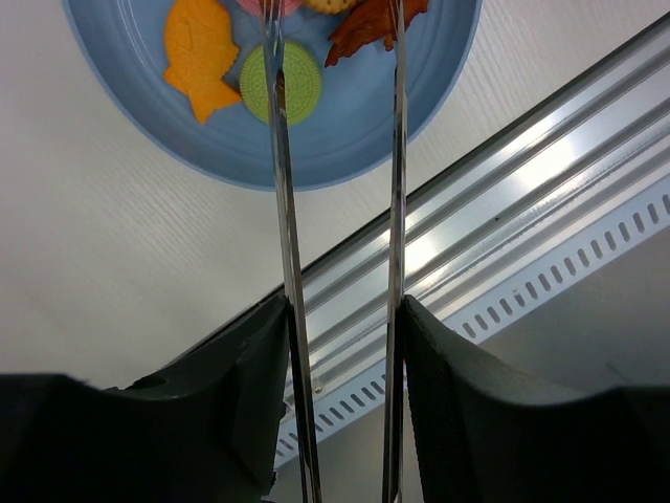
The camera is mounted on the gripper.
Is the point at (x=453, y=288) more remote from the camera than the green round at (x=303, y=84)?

Yes.

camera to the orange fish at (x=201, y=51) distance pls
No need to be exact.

8 inches.

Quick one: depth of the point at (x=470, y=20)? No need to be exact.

8 inches.

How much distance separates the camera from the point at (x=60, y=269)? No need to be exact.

11 inches.

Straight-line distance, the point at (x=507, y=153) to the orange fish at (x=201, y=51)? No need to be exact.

8 inches.

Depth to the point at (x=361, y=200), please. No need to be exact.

11 inches.

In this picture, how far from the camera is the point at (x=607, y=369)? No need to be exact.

14 inches.

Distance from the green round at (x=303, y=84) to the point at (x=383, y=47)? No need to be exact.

2 inches.

